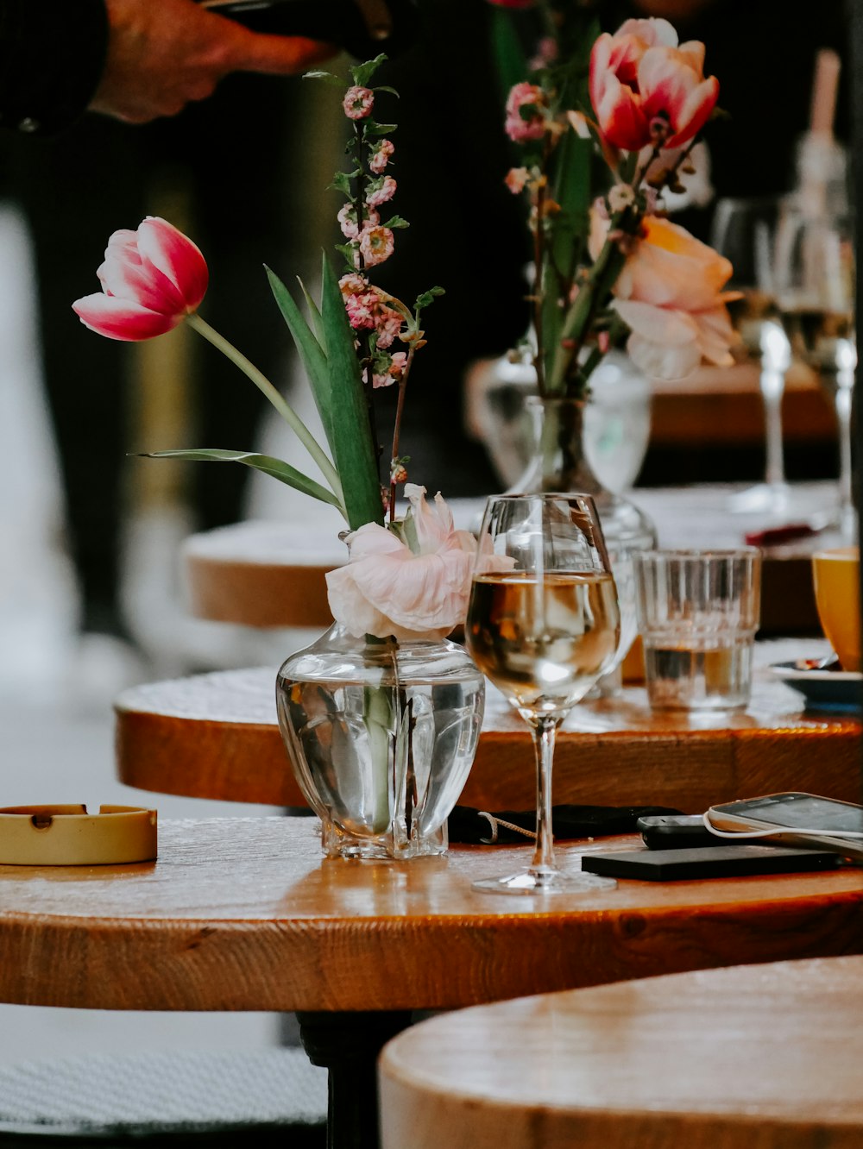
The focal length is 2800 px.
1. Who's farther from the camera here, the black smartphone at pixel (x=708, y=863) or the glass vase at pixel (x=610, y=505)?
The glass vase
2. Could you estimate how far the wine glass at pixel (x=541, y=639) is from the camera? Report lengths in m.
1.319 metres
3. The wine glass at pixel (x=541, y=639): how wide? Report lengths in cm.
7.2 centimetres
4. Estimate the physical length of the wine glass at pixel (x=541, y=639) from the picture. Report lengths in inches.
7.4 inches
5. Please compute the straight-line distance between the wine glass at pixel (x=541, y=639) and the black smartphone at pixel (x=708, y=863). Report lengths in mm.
136 millimetres
